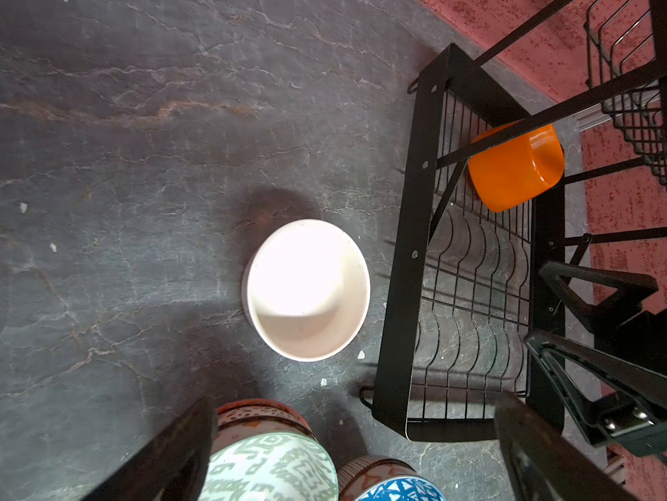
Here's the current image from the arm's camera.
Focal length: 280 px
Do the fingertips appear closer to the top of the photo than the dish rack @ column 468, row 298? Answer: no
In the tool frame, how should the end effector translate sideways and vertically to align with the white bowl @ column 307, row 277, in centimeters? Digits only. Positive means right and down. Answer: [-4.5, +6.2]
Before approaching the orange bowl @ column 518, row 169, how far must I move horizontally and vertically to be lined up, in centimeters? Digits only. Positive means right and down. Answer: [+21.1, -1.2]
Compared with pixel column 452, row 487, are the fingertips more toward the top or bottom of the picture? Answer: top
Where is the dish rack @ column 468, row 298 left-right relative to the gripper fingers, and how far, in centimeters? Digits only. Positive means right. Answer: +16.8
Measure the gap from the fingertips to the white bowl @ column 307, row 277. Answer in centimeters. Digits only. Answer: 19.4
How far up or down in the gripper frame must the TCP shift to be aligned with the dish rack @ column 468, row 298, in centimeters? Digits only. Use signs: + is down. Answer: +15.5
